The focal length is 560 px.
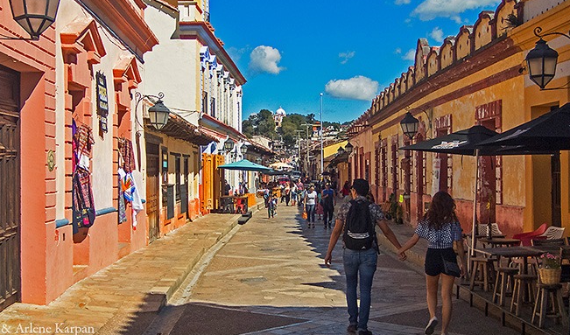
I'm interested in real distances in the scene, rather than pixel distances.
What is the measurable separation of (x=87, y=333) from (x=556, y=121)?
5307 mm

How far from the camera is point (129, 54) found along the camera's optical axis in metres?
12.1

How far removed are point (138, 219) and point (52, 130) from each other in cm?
546

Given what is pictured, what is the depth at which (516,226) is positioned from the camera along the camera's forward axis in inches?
415

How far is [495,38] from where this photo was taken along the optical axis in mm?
11233

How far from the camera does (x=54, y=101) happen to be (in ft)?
23.7

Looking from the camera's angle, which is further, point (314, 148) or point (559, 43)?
point (314, 148)

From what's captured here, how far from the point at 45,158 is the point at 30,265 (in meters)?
1.32

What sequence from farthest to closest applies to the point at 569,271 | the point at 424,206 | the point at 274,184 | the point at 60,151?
1. the point at 274,184
2. the point at 424,206
3. the point at 60,151
4. the point at 569,271

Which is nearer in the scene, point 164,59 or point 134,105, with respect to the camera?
point 134,105

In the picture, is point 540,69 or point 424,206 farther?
point 424,206

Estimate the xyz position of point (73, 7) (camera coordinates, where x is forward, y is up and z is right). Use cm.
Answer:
(832, 243, -321)

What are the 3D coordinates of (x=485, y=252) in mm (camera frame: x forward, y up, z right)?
(7216, -1092, 2579)

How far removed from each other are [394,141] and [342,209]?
616 inches

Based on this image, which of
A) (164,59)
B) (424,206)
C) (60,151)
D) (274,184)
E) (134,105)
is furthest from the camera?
(274,184)

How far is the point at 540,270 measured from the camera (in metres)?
5.87

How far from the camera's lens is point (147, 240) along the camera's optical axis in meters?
13.2

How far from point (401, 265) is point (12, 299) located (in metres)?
7.46

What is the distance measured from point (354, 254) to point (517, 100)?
6075 millimetres

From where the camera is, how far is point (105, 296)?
295 inches

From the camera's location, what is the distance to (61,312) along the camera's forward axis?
21.4 ft

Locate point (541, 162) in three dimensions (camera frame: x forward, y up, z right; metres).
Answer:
(9.92, 0.09, 4.54)

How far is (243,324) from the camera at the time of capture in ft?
21.9
